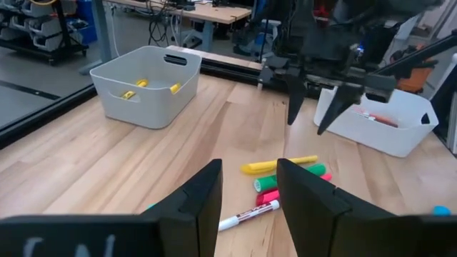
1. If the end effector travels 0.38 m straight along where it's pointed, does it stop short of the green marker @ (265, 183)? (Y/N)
N.
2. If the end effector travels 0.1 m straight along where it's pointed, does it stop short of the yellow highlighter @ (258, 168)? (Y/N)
Y.
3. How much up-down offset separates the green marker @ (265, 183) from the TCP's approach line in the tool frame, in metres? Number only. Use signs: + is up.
-0.119
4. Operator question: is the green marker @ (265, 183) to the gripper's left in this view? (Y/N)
N.
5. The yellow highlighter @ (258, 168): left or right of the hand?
right
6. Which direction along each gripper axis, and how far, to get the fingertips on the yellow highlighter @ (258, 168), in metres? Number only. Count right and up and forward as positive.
(0.031, -0.119, 0.216)
